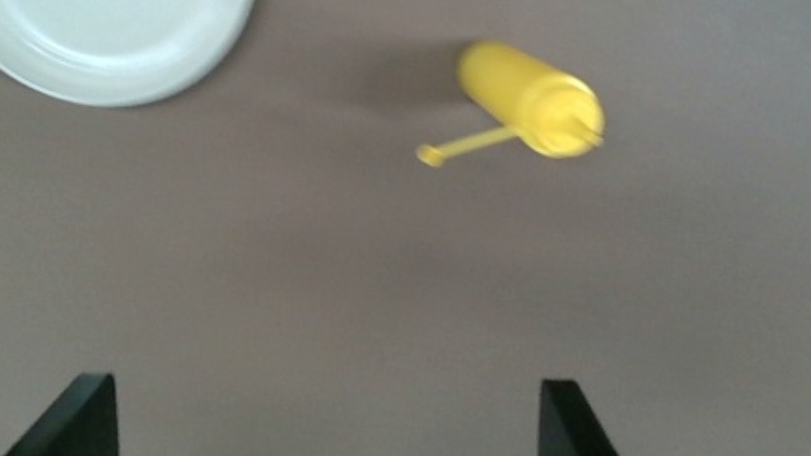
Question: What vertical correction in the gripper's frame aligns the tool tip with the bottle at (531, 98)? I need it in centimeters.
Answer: up 5.0 centimeters

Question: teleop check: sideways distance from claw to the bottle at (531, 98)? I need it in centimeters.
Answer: right 9.8 centimeters

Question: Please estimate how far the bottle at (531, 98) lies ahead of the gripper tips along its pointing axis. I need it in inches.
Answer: 10.0 inches

